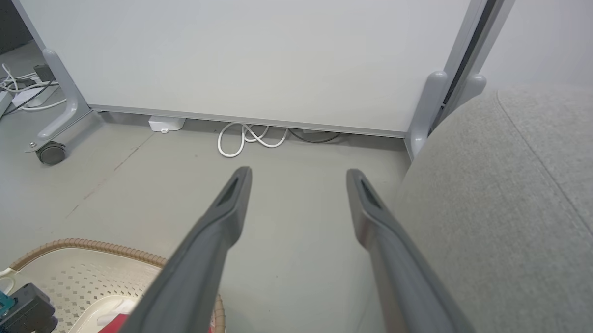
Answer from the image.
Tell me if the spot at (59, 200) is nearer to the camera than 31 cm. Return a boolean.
False
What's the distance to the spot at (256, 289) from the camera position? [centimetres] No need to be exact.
42 cm.
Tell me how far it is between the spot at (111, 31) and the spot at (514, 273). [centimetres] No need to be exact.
79 cm.
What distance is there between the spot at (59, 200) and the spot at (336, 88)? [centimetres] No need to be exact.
70 cm.
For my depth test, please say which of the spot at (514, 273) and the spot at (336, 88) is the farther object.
The spot at (336, 88).
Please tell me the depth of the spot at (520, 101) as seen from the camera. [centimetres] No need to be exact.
22 cm.
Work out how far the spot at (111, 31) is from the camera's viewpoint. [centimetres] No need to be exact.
54 cm.
